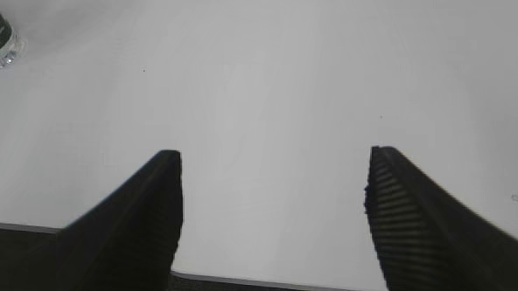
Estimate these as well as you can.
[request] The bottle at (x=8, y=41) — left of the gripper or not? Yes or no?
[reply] Yes
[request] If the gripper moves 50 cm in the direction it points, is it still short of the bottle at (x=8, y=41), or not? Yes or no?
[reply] No
